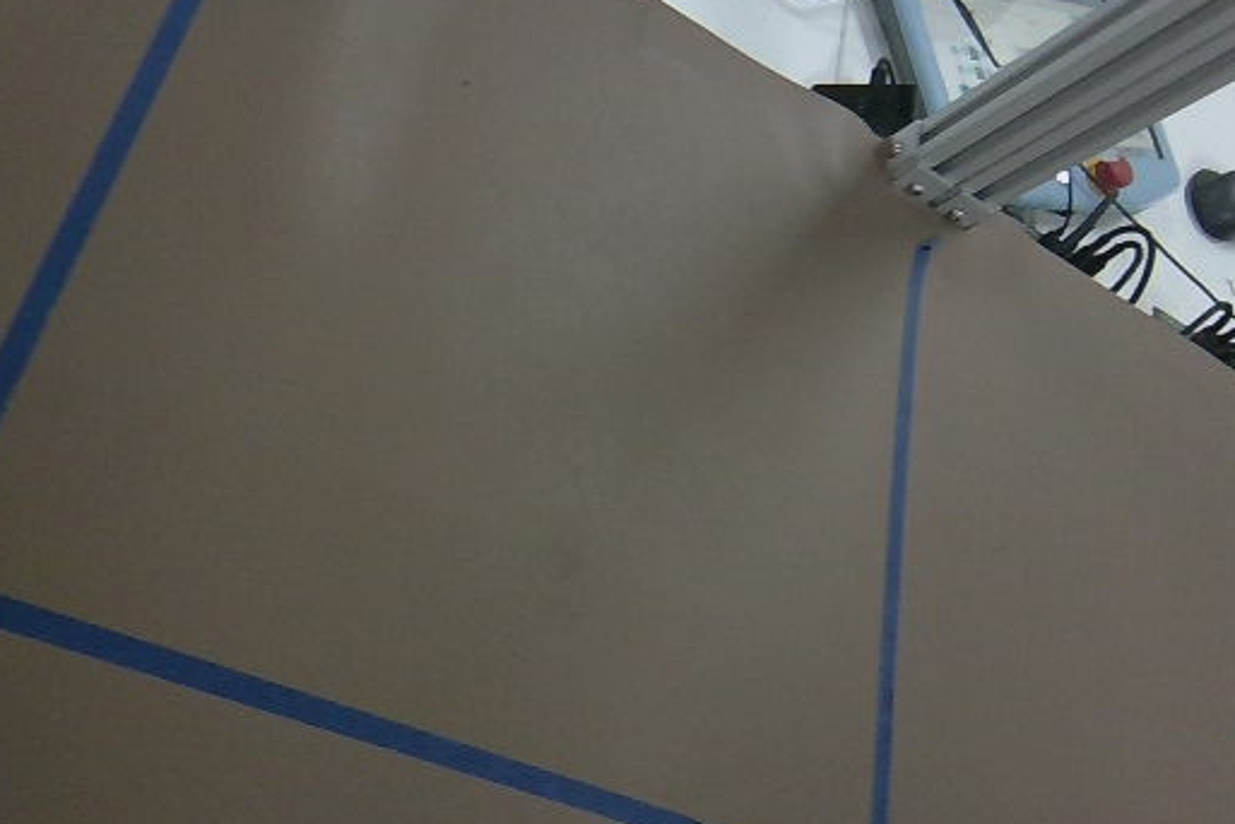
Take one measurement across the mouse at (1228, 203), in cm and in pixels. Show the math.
Physical size ~ 6.0 cm
Edges: (1228, 172), (1228, 239)
Apparent size = 239 - 172 = 67 px
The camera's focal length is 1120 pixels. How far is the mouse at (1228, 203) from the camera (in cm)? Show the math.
Depth = focal length * physical size / apparent size = 1120 * 6.0 / 67 = 100.3 cm
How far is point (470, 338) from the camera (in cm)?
47.3
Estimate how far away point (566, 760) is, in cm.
43.7
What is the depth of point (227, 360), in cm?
41.8
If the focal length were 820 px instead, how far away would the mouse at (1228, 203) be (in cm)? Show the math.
Depth = focal length * physical size / apparent size = 820 * 6.0 / 67 = 73.4 cm
